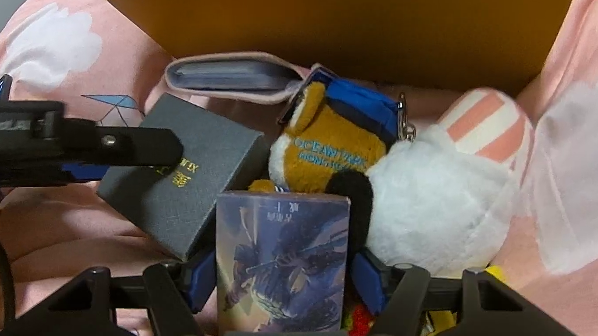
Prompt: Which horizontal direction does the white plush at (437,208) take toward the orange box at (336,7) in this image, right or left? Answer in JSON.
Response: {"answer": "left"}

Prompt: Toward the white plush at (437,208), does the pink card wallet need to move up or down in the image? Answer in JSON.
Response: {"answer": "down"}

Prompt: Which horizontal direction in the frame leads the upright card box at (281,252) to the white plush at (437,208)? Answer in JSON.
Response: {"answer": "right"}

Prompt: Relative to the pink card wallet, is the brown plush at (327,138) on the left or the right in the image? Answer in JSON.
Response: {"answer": "right"}

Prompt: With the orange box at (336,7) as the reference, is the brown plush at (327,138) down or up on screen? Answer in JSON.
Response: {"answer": "down"}

